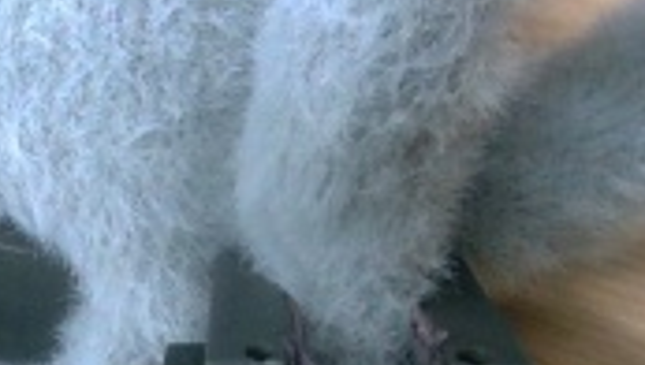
The estimated depth of the spot at pixel (251, 180) from the camera is 86 millimeters.
Measured point to point, the spot at pixel (501, 240) and the spot at pixel (42, 217) are 56 millimeters apart.
The segment joining the spot at pixel (251, 180) and the spot at pixel (229, 158) has a length of 4 millimeters.
The picture puts the spot at pixel (225, 35) at a depth of 85 millimeters.
The spot at pixel (229, 158) sits 88 millimeters from the camera.
The spot at pixel (449, 217) appears at a camera distance of 89 millimeters.
Straight-line distance, the spot at pixel (385, 76) to the spot at pixel (449, 217): 19 millimeters.
